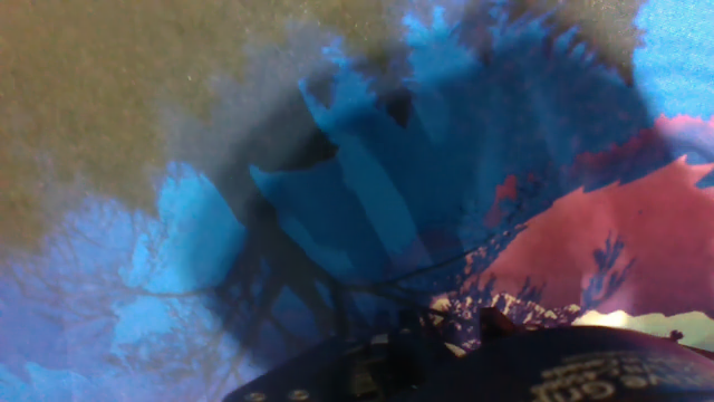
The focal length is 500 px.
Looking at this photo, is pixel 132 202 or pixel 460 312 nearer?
pixel 132 202

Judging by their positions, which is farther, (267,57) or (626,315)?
(626,315)

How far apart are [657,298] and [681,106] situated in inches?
3.45

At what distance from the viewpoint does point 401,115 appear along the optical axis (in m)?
0.20

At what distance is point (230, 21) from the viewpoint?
0.605ft

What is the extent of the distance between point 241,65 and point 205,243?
2.91 inches

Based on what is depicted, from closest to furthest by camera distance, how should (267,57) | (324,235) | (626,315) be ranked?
1. (267,57)
2. (324,235)
3. (626,315)

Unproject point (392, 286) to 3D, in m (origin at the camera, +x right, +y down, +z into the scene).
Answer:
(0.012, 0.037, 0.221)

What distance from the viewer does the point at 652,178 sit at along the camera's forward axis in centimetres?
21.5

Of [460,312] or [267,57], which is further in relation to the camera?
[460,312]

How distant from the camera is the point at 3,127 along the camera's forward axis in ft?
0.62

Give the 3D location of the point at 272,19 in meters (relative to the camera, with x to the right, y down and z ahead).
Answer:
(-0.033, -0.067, 0.185)

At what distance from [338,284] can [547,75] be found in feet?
0.40

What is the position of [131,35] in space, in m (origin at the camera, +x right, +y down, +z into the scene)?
(-0.084, -0.061, 0.183)

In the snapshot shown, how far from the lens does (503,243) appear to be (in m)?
0.22

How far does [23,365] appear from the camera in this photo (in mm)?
219

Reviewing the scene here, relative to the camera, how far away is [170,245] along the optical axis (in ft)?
0.68

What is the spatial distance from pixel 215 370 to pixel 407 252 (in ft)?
0.33

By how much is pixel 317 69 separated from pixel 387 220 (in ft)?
0.22

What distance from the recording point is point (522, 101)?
201 mm

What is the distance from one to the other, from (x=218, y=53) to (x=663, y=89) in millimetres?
176

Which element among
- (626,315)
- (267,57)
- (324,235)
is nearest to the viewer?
(267,57)

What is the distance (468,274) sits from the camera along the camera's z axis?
222 millimetres
